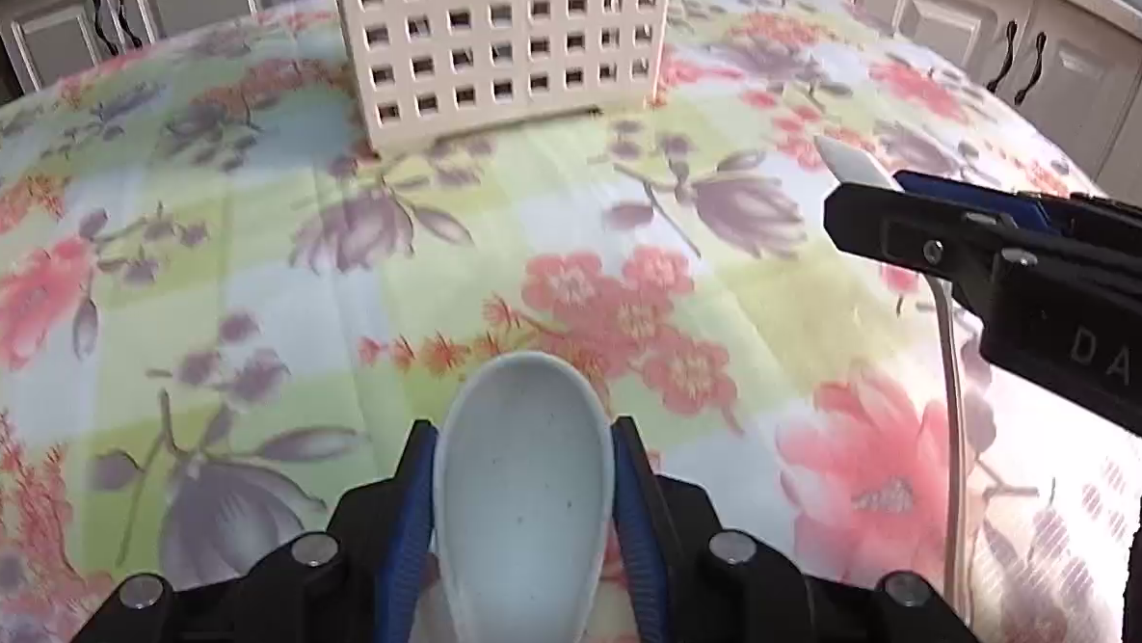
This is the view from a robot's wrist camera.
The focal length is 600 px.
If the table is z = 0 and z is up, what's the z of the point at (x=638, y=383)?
0.000 m
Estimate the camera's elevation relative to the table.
0.148 m
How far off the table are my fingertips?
0.029 m
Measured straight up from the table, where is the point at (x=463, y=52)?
0.044 m
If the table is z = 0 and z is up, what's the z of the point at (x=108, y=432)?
0.000 m
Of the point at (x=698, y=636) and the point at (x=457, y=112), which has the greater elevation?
the point at (x=698, y=636)
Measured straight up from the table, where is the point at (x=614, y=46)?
0.038 m
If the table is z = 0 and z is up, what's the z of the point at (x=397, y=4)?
0.073 m
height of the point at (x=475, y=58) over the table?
0.042 m
